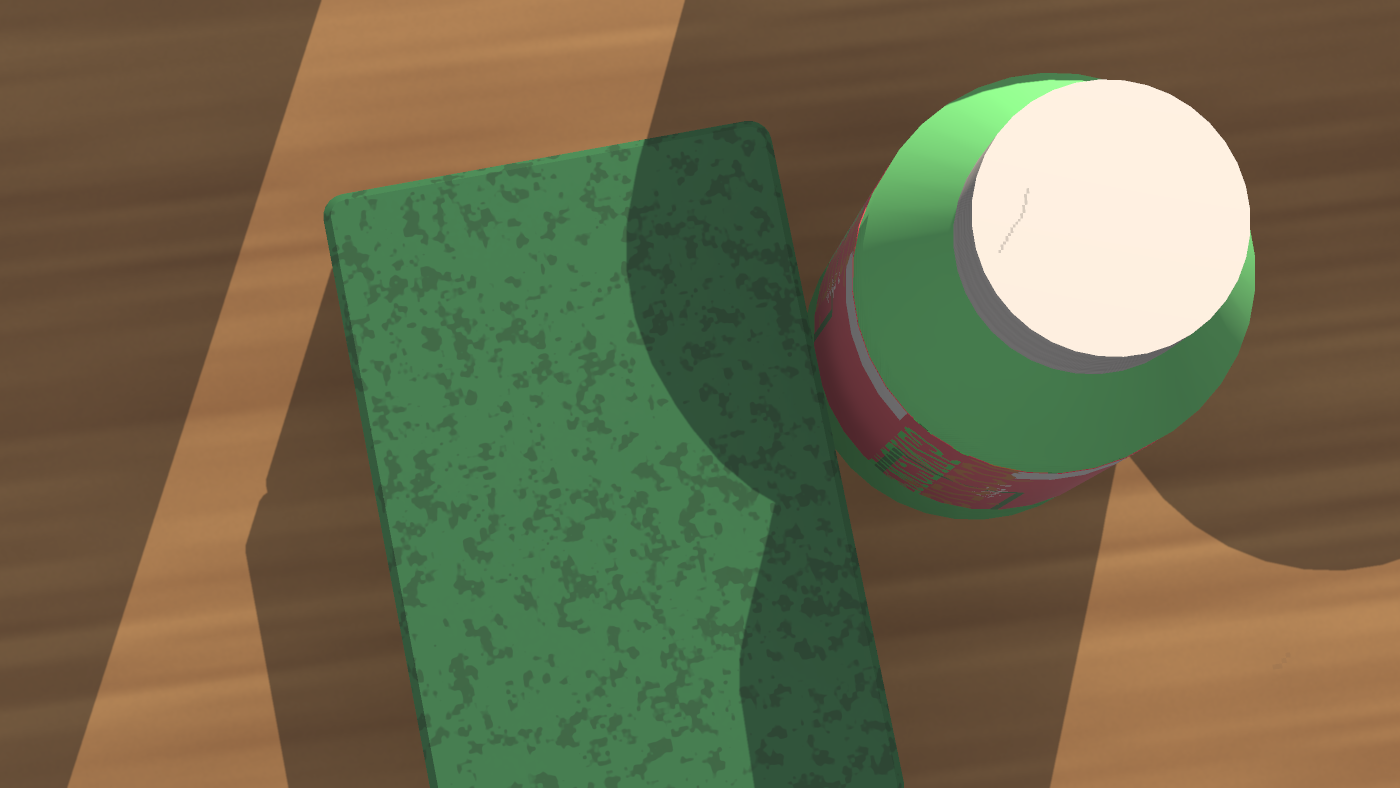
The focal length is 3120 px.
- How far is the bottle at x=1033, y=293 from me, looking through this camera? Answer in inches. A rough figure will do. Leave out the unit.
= 13
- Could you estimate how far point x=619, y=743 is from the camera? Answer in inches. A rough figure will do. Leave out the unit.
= 15
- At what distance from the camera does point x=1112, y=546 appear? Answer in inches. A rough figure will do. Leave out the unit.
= 17
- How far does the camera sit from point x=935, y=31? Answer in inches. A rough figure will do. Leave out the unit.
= 17
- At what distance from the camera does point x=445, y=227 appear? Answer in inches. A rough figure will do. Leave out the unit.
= 15
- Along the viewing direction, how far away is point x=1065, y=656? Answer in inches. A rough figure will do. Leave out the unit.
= 17
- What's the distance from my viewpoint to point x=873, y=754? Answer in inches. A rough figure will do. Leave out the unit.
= 15
